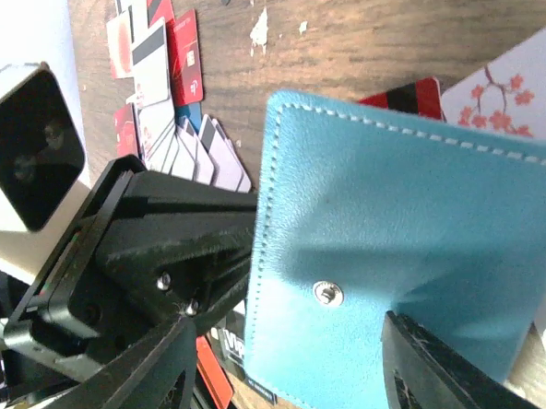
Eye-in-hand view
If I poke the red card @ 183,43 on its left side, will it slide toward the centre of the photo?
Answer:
yes
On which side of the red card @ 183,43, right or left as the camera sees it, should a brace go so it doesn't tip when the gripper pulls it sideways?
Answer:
right
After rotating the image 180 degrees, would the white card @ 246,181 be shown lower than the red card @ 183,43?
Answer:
no
